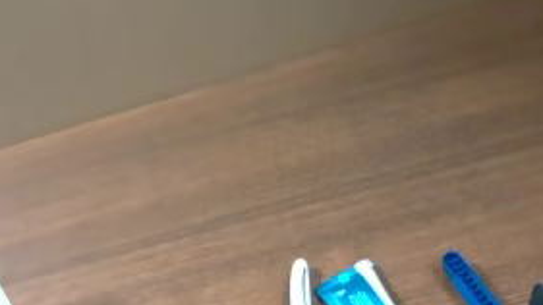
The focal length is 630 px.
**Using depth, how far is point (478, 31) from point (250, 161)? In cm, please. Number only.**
24.6

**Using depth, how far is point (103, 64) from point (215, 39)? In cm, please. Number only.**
11.2

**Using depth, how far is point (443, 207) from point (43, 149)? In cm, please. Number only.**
39.1

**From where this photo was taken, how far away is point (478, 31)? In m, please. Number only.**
0.565

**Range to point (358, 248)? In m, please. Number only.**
0.376

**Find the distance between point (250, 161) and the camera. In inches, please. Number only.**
19.1

